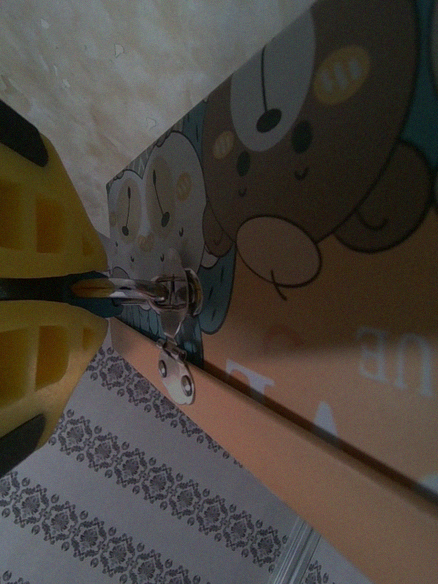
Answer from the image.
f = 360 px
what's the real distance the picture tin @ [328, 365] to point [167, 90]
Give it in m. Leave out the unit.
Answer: 0.198
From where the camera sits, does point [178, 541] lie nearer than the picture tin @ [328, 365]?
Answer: No
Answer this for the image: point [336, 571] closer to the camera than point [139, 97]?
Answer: No
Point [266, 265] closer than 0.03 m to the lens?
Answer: No
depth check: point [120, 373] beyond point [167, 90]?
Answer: Yes
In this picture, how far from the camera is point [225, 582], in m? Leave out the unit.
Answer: 0.658
